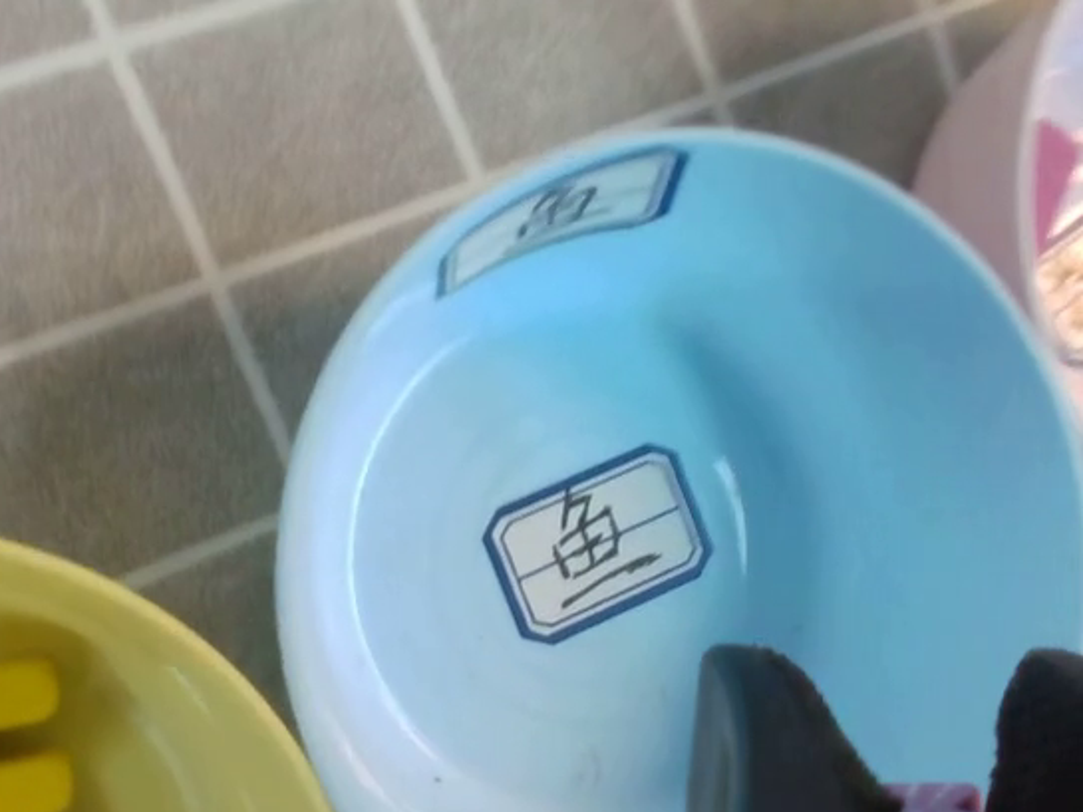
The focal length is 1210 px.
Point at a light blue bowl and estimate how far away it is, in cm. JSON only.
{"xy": [805, 398], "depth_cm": 20.7}
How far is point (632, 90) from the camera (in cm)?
21.9
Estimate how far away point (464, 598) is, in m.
0.204
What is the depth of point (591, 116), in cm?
21.7
